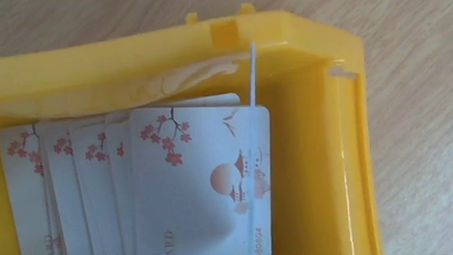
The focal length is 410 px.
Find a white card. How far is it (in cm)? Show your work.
Location: (193, 170)
Endpoints: (136, 215), (268, 212)
Size in pixels = √((268 − 136)² + (215 − 212)²) = 132 px
True size ≈ 5.4 cm
Depth = focal length × true size / size in pixels = 410 × 5.4 / 132 = 16.8 cm
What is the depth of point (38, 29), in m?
0.17
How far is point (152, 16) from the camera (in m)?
0.17
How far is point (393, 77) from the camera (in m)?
0.19
